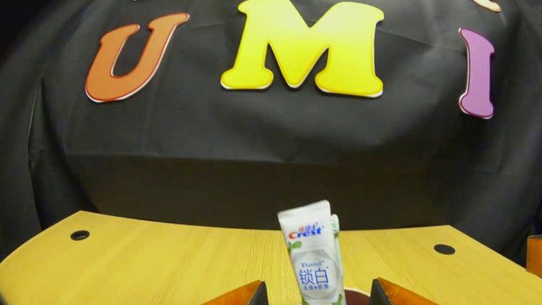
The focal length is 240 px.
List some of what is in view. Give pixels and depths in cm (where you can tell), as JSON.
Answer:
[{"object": "toothbrush", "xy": [336, 221]}, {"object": "white toothpaste tube", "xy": [317, 265]}, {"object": "wooden desktop", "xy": [150, 272], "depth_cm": 29.4}]

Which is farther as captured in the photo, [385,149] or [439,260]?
[385,149]

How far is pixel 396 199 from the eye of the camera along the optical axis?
48.8 centimetres

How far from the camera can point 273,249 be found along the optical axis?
40.6 centimetres

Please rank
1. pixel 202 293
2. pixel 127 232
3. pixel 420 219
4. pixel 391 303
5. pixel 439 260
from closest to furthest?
pixel 391 303 < pixel 202 293 < pixel 439 260 < pixel 127 232 < pixel 420 219

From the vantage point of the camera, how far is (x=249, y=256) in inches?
14.78

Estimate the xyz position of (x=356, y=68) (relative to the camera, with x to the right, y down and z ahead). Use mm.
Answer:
(174, -219, 466)

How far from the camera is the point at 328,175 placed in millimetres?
491

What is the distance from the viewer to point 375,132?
0.48m

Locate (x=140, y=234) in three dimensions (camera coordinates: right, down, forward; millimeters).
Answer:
(-295, 178, 426)

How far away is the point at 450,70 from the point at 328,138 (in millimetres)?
364

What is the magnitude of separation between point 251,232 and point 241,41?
1.609ft

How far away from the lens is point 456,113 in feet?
1.40

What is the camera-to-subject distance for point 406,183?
18.95 inches

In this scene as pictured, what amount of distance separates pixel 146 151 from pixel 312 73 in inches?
16.49

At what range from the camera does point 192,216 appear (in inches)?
20.07

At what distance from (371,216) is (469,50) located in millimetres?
569

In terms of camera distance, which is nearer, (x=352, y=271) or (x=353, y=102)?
(x=352, y=271)
